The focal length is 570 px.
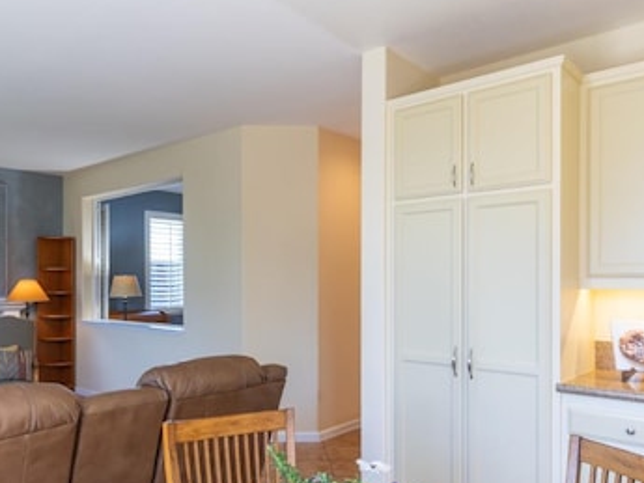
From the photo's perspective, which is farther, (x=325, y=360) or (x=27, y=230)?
(x=27, y=230)

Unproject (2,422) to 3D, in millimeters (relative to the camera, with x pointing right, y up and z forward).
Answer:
(-993, -563, 1666)

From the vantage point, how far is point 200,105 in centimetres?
419

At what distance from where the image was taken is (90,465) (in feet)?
6.35

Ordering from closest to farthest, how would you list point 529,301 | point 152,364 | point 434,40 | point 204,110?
1. point 529,301
2. point 434,40
3. point 204,110
4. point 152,364

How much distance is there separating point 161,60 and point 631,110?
97.5 inches

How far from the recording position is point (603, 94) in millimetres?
2731

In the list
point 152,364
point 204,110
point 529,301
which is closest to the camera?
point 529,301

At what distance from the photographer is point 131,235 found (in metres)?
7.23

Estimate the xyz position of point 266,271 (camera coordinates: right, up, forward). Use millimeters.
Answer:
(-479, -260, 4716)

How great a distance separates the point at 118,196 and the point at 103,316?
1425 mm

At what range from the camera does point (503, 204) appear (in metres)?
2.69

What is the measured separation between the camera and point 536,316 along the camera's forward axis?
2.57 m

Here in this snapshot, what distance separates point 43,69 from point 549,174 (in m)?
2.94

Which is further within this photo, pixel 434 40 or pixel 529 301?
pixel 434 40

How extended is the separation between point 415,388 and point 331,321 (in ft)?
6.55

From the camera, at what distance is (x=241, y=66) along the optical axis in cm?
346

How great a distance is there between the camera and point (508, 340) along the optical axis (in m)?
2.63

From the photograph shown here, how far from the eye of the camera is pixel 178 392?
7.29ft

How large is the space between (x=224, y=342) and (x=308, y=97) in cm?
212

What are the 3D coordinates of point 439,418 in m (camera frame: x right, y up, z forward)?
(0.58, -0.89, 2.79)

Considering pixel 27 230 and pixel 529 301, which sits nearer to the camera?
pixel 529 301

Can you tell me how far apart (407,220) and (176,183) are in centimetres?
325
